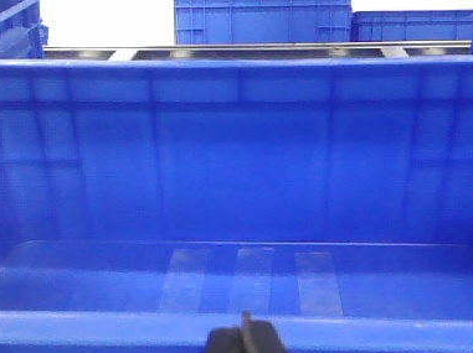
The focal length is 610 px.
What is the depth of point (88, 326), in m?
0.189
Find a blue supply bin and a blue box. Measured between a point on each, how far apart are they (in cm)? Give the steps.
Blue supply bin: pixel (310, 16), depth: about 144.0 cm
Blue box: pixel (417, 25), depth: about 172.8 cm
Offset across the image: about 34.3 cm
Depth offset = 172.8 - 144.0 = 28.8 cm
Distance = sqrt(offset across the image^2 + depth offset^2) = sqrt(34.3^2 + 28.8^2) = 44.8 cm
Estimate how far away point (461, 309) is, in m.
0.453
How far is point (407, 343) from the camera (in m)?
0.181
